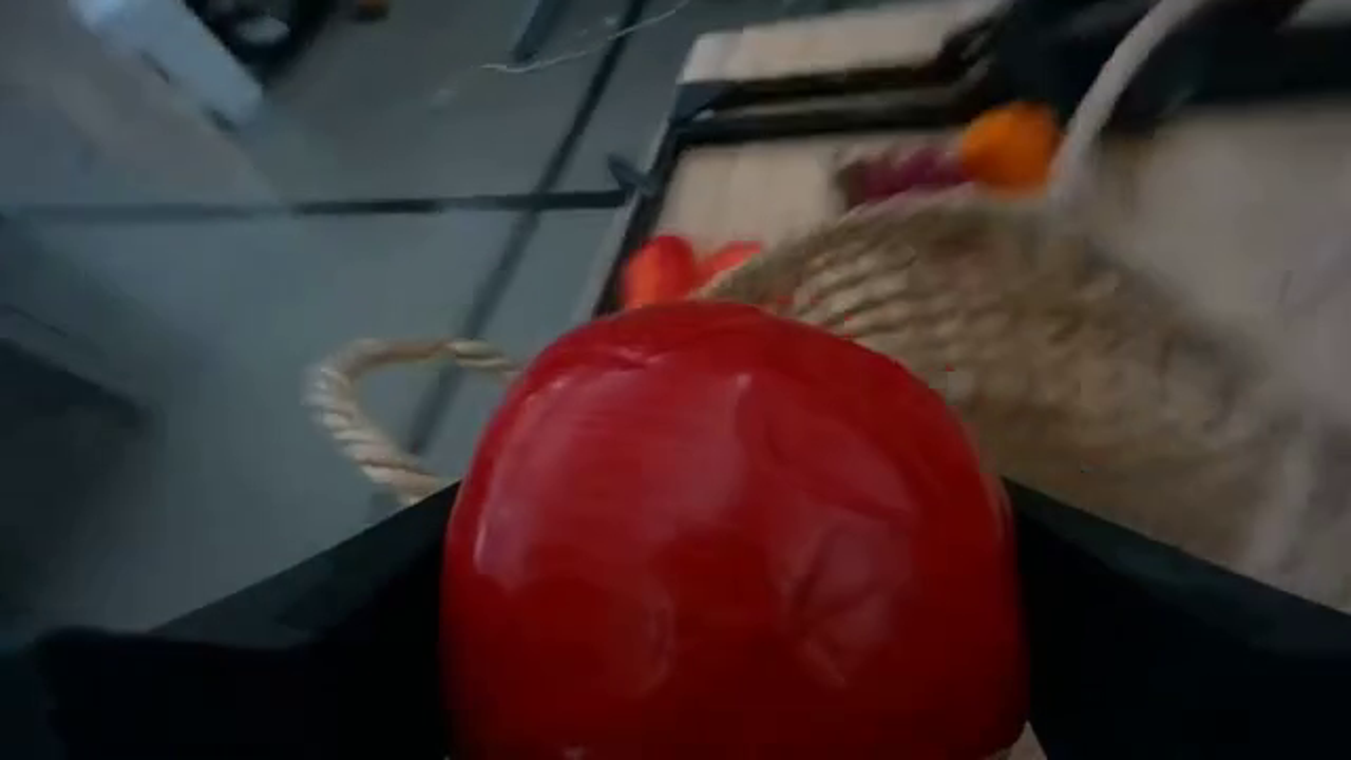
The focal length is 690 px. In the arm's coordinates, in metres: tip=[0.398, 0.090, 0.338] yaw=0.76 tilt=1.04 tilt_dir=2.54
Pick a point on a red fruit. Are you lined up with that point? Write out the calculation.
Red fruit: pixel (727, 526)
Where the gripper would land if lowered straight down: (743, 505)
Error right in the image ~ 0.007 m (as if seen from straight overhead; perspective puts the point's pixel left of the landing spot)
Error up in the image ~ -0.020 m
Image right, in the arm's axes = (cos(yaw), sin(yaw)) = (cos(0.76), sin(0.76)) = (0.725, 0.689)
Image up, in the arm's axes = (-sin(yaw), cos(yaw)) = (-0.689, 0.725)
Move = error right * image right + error up * image up = 0.007 * (0.725, 0.689) + (-0.020) * (-0.689, 0.725) = (0.019, -0.010) m
Goal = tip + move = (0.398, 0.090) + (0.019, -0.010) = (0.417, 0.080) m
Distance to move = sqrt(0.019**2 + (-0.010)**2) = 0.021 m
Lined up (within 0.02 m)? 0.021 >= 0.02, so no
